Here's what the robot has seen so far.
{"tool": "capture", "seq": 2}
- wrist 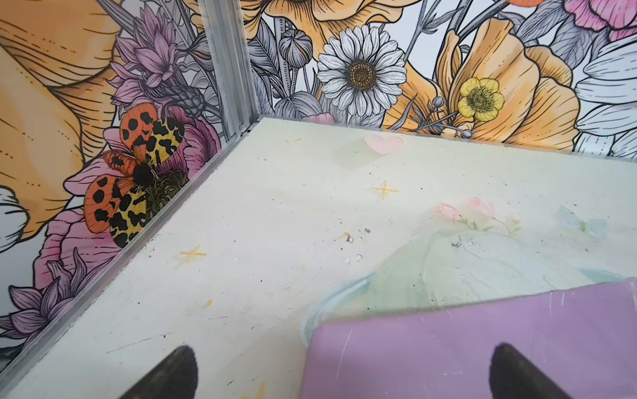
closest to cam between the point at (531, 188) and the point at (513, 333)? The point at (513, 333)
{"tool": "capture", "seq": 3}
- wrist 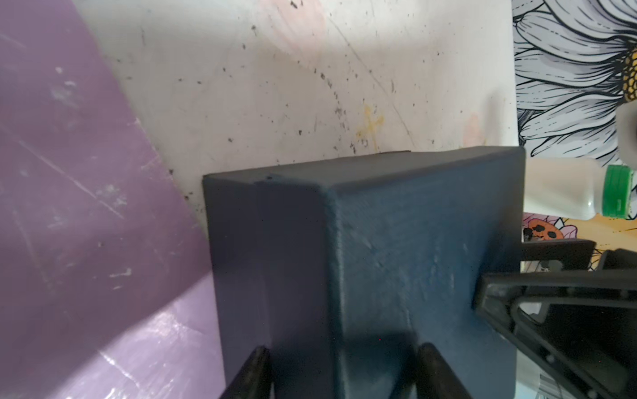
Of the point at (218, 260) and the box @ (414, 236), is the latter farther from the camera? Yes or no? No
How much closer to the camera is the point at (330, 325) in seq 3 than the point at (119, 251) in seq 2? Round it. 27 centimetres
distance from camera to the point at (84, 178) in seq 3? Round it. Around 10 centimetres
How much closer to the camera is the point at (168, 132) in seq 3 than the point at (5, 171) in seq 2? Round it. 13 centimetres
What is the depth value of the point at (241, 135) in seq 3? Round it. Around 13 centimetres
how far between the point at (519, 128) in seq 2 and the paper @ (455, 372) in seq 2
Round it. Around 35 centimetres
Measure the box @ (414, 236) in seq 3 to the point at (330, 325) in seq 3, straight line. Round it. Around 4 centimetres
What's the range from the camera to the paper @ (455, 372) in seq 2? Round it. Around 19 centimetres
